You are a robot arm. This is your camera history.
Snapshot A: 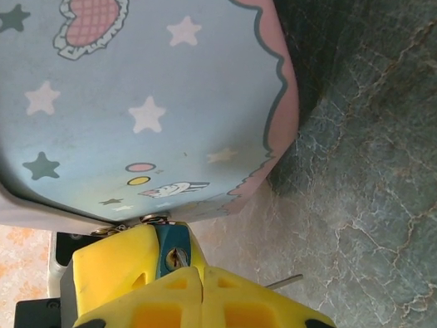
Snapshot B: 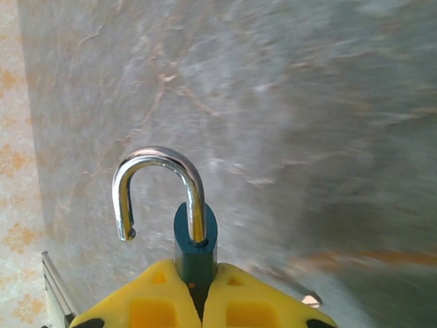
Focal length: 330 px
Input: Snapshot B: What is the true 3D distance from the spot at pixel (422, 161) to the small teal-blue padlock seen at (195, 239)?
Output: About 2.1 inches.
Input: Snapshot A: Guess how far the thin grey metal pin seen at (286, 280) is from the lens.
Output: Somewhere near 8.4 inches.
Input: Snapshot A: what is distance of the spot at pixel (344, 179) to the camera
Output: Approximately 5.2 inches.
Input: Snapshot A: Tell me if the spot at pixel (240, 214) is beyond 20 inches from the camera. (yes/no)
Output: No
